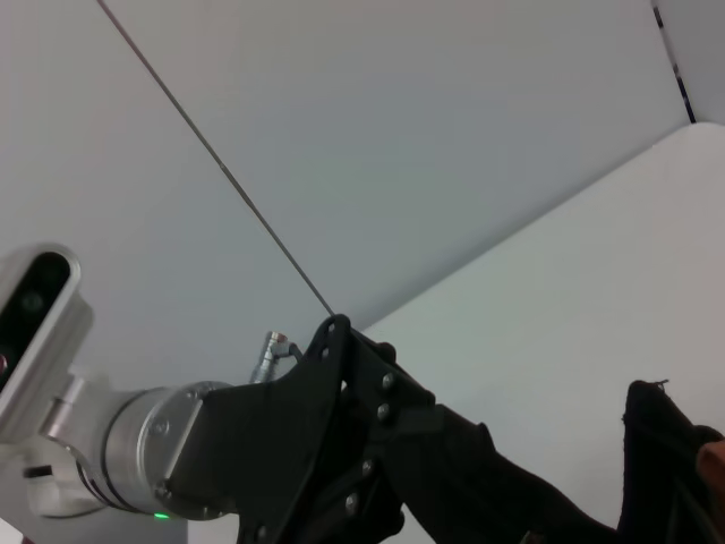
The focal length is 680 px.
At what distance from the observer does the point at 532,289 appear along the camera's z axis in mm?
608

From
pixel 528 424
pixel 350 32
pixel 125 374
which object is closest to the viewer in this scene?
pixel 528 424

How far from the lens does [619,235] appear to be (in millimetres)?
608

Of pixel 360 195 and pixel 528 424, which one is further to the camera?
pixel 360 195

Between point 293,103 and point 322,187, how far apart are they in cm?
8.3

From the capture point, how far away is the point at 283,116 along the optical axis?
61.0 cm

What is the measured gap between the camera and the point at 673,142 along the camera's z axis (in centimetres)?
68.4

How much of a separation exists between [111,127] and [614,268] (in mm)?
438

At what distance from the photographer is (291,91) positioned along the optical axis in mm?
602

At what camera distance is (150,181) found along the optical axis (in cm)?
60.9

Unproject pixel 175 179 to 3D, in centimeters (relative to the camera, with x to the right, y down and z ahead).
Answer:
(-17.4, -8.4, 61.3)

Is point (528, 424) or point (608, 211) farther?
point (608, 211)

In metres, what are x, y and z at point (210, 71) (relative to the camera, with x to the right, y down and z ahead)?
(-0.134, -0.169, 0.579)

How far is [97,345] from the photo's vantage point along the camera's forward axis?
2.199 feet

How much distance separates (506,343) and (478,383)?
45 mm

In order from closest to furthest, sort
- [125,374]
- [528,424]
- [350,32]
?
[528,424]
[350,32]
[125,374]

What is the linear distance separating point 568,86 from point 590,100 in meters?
0.030

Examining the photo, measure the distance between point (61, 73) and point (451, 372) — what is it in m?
0.399

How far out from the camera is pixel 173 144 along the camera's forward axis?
0.599 m

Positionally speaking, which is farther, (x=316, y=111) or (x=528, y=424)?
(x=316, y=111)

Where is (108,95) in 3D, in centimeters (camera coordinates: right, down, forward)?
(-21.5, -14.6, 56.9)

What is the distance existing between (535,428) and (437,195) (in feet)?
0.901

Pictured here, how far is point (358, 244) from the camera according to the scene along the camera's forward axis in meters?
0.686
